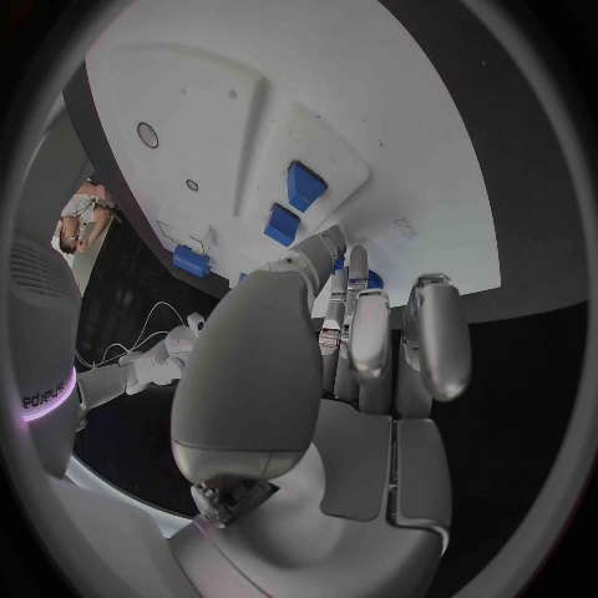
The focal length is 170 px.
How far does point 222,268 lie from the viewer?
0.293m

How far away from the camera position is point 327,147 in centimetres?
7.3

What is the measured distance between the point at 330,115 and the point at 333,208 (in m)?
0.049

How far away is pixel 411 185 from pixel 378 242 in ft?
0.173

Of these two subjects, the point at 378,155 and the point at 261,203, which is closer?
the point at 378,155

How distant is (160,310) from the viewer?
3.500ft

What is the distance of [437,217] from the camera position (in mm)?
87

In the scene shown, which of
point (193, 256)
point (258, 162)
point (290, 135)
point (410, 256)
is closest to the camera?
point (290, 135)

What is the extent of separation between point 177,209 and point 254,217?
114mm

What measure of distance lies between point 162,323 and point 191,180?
1.405 meters

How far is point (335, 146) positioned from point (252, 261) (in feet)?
0.591

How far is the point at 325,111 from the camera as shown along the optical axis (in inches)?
2.45

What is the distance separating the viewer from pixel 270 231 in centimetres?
11.5

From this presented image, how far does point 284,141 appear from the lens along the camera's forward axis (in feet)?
0.244

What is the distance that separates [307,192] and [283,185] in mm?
25

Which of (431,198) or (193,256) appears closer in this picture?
(431,198)

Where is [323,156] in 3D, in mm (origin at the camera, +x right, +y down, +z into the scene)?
(12, -61, 77)

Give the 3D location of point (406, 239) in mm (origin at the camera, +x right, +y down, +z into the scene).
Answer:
(83, -38, 115)

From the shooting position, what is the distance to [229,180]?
0.347ft

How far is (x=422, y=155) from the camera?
0.203 ft

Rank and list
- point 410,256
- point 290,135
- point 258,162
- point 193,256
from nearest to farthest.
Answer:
point 290,135, point 258,162, point 410,256, point 193,256

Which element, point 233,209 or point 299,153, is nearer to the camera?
point 299,153

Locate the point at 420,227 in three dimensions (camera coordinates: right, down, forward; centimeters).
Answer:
(8.7, -4.2, 10.0)
